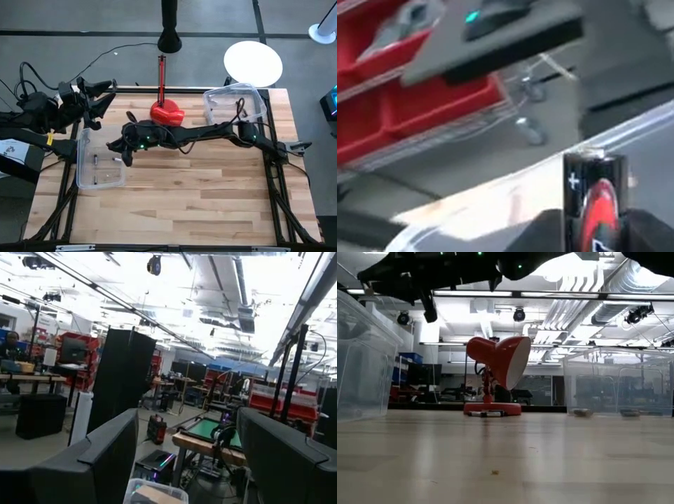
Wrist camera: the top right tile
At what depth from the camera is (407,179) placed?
245.3cm

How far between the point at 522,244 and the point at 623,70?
0.735 feet

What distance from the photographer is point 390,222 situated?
1.239 feet

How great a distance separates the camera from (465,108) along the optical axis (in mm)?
2186

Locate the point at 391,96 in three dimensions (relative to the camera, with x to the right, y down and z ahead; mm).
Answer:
(-540, -139, 2334)

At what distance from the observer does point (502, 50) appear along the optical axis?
0.771m

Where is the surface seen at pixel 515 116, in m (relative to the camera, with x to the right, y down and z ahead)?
(0.055, -0.043, 2.278)

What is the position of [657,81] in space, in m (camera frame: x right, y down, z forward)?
(0.093, -0.027, 0.276)

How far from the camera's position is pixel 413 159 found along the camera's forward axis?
2.599 m

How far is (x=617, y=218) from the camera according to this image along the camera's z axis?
0.296ft

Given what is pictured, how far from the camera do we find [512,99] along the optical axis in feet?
7.636

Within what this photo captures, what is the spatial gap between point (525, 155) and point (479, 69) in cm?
136.2

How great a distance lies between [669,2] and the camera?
2.845 m

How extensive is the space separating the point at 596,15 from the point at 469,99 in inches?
73.27

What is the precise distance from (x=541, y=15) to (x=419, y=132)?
1566 mm

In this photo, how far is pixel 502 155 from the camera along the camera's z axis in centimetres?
222.1
